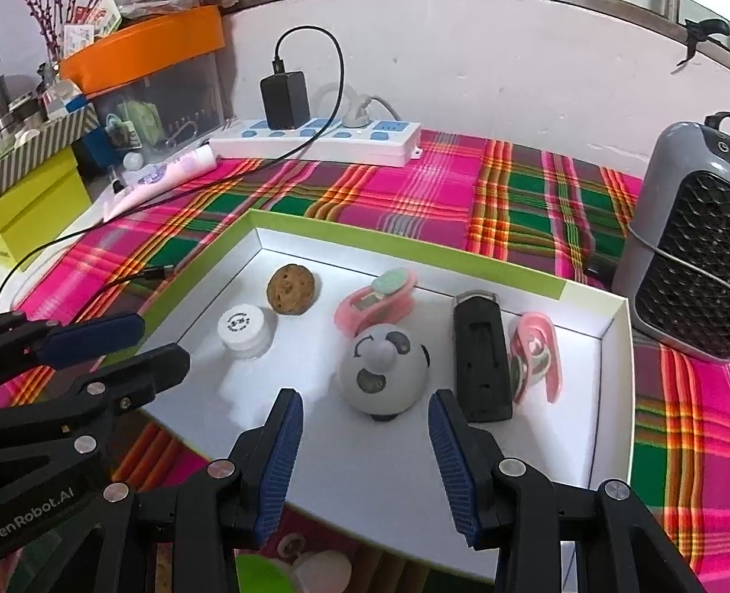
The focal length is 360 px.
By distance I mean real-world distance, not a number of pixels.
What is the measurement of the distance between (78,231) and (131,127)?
0.595ft

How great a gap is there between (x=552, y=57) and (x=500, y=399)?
42.9 cm

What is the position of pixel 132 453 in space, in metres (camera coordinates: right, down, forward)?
(-0.123, 0.082, 0.150)

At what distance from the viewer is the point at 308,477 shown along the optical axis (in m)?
0.144

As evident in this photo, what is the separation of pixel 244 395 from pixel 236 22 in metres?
0.573

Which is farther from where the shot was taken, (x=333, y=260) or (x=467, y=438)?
(x=333, y=260)

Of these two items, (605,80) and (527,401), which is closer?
(527,401)

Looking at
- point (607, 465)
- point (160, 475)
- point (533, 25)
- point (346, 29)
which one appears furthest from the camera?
point (346, 29)

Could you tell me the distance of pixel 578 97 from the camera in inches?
13.93

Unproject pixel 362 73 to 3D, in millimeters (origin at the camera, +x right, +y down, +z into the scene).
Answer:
(-4, -317, 447)

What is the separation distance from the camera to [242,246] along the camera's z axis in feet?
0.773

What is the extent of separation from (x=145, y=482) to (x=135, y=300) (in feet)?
0.476

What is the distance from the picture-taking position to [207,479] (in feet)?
0.230

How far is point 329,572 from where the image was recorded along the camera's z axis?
10.0 centimetres

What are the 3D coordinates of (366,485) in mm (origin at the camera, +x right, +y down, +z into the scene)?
(1, 80, 140)

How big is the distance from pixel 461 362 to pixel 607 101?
424 millimetres

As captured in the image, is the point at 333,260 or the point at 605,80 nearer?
the point at 333,260

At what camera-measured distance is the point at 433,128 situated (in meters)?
0.464

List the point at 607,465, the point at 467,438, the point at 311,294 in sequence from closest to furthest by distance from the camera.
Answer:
the point at 467,438 → the point at 607,465 → the point at 311,294

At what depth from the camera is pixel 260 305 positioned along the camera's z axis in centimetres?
21.6

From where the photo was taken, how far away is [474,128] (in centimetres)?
44.4

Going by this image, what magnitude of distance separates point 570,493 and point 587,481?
88 mm

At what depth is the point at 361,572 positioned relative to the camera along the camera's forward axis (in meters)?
0.113
